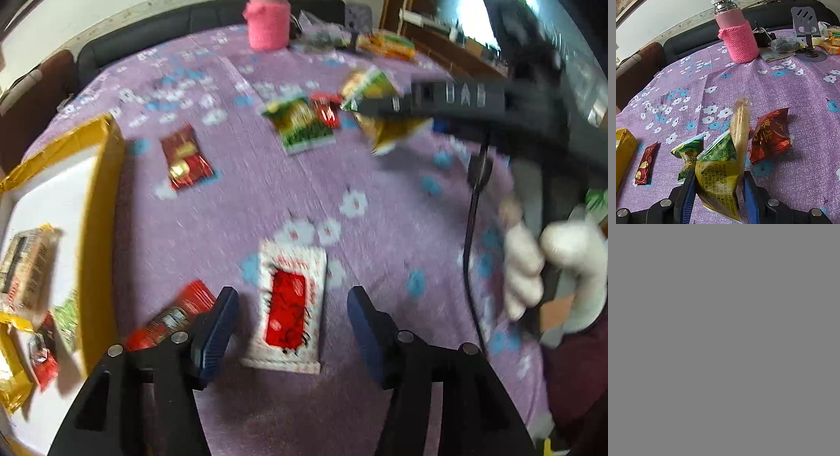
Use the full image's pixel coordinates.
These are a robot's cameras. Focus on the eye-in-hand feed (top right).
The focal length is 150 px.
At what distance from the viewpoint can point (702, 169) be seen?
3.92 inches

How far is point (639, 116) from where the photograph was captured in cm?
34.8

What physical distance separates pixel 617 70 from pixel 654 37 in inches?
31.20

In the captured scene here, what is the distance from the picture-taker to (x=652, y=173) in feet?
0.648

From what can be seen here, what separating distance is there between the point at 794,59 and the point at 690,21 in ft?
5.271

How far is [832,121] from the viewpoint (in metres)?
0.142

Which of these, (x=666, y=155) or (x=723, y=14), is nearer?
(x=666, y=155)

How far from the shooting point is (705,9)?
135.3cm

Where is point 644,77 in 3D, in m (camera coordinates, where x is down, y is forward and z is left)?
(-0.408, 1.428, 0.893)

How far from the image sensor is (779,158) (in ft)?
0.496

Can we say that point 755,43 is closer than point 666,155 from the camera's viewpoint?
No

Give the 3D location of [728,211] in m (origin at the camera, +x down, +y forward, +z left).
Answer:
(0.073, 0.092, -0.001)

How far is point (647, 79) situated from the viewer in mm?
1453

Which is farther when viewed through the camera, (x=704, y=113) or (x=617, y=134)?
(x=617, y=134)

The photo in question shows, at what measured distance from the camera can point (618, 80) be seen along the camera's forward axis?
3.688 ft

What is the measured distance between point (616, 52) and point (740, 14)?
2574 mm

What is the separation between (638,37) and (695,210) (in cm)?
230.4
